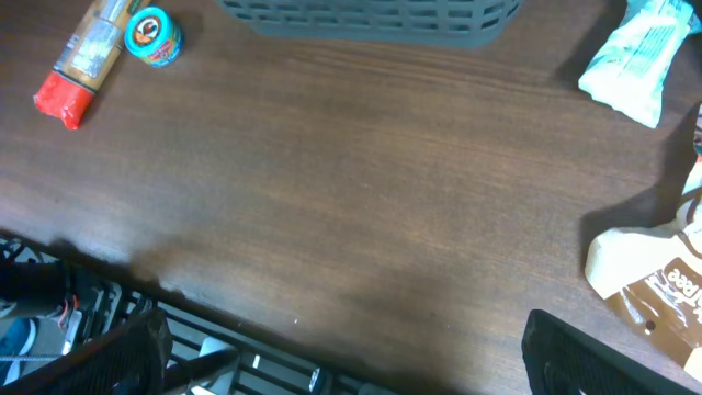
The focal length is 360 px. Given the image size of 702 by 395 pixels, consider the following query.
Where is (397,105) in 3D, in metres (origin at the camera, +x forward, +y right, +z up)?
(0.403, 0.057, 0.103)

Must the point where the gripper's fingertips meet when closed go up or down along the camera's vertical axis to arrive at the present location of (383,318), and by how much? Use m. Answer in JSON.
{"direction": "down", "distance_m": 0.089}

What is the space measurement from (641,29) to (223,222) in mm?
466

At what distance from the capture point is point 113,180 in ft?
1.606

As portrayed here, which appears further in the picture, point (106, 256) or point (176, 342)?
point (106, 256)

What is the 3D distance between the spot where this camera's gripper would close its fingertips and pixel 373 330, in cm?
28.5

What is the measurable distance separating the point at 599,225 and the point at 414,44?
0.271m

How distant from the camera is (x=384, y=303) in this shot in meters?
0.363

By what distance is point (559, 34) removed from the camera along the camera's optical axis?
0.372 metres

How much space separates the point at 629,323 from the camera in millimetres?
293

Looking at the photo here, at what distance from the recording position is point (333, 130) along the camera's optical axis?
16.45 inches

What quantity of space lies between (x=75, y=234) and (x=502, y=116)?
56.8 centimetres

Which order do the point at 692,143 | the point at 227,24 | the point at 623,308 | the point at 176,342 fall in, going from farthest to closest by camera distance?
1. the point at 227,24
2. the point at 176,342
3. the point at 692,143
4. the point at 623,308

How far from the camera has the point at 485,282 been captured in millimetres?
342

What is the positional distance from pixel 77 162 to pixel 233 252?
0.299 meters

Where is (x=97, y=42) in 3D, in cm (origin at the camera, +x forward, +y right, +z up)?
(51.1, -36.3, 22.4)

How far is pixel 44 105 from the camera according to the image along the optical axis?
0.514 meters

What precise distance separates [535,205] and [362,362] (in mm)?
231

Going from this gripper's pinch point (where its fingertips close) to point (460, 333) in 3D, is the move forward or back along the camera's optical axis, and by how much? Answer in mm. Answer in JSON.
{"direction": "forward", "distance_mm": 244}

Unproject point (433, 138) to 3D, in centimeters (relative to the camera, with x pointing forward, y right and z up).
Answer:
(38.4, 9.3, 6.3)

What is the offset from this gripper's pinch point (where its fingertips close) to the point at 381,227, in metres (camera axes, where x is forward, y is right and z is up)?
(0.285, 0.036, 0.002)

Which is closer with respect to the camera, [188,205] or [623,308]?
[623,308]

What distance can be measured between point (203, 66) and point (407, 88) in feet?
0.940

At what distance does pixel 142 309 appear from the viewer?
0.422 m

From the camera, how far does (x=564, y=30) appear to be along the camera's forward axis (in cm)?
37.3

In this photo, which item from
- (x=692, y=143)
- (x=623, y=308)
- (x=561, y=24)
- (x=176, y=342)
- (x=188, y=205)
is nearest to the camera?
(x=623, y=308)

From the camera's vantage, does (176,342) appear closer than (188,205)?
Yes
